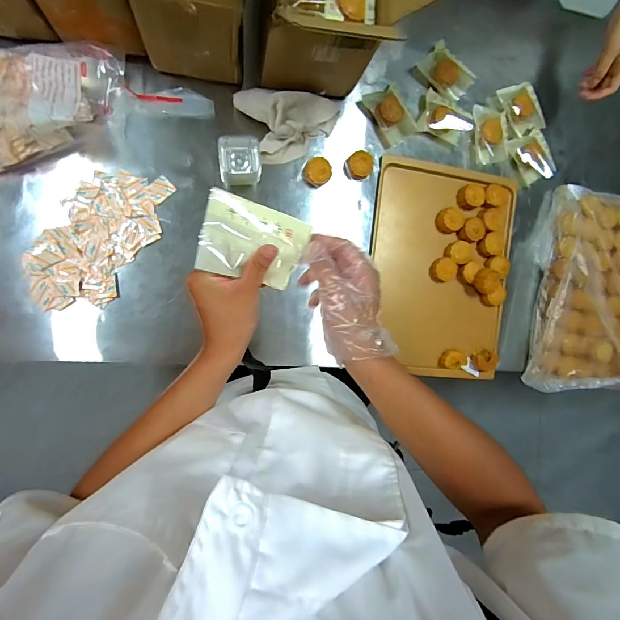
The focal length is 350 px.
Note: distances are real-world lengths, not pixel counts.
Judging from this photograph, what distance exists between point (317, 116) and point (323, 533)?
648 millimetres

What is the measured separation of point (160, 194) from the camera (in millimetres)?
626

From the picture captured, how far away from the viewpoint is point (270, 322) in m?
0.68

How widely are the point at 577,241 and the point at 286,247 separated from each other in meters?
0.70

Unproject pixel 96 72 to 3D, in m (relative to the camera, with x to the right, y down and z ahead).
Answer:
(-0.339, -0.376, 0.561)

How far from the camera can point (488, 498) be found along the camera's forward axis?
348 mm

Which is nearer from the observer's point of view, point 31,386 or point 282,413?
point 282,413

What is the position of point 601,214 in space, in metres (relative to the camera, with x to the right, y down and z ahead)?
(0.664, -0.217, 0.807)

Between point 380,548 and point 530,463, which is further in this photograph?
point 530,463

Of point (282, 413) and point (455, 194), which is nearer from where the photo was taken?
point (282, 413)

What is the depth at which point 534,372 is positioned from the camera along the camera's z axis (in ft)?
2.47

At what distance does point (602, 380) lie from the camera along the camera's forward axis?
0.80 m

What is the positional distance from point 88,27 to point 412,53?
57.0 centimetres

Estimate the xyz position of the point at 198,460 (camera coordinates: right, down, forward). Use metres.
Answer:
(-0.096, 0.129, 0.301)

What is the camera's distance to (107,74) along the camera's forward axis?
0.57m

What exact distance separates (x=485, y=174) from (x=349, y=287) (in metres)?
0.58

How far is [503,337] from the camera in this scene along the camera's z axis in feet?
2.79

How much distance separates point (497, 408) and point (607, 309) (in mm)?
945

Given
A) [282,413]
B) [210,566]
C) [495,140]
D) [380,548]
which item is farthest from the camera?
[495,140]

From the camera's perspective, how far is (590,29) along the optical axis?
851 mm

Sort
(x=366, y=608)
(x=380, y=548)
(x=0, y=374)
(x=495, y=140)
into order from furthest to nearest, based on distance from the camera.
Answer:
(x=0, y=374)
(x=495, y=140)
(x=380, y=548)
(x=366, y=608)

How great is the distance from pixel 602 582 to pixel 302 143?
0.69 m

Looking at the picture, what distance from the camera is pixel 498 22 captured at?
0.83 metres
